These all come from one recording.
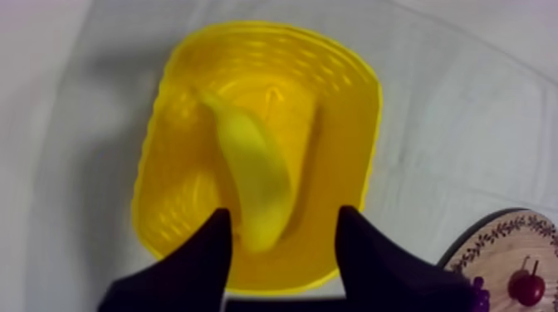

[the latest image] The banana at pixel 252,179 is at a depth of 35.8 cm.
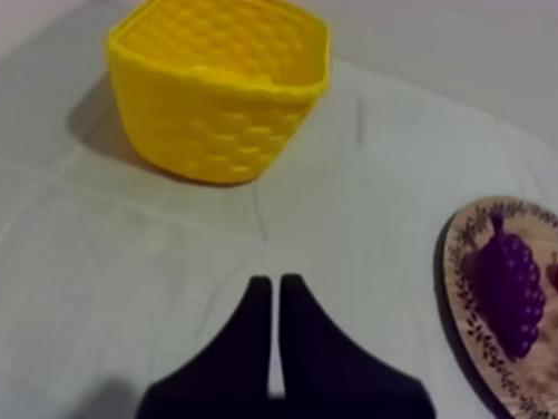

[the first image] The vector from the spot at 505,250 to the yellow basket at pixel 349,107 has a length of 32.4 cm.
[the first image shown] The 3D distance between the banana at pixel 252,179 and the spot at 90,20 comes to 33.5 cm.
